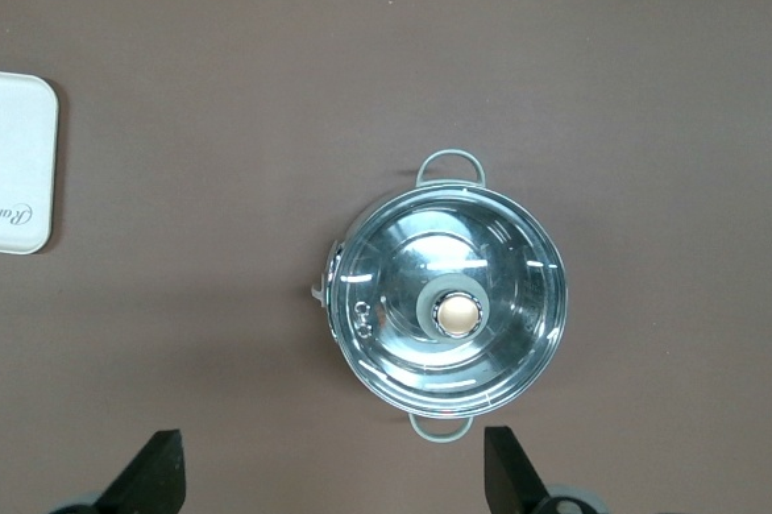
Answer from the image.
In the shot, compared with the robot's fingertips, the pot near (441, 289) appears higher.
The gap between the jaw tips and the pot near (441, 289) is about 32.1 centimeters.
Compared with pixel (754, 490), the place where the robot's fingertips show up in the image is higher.
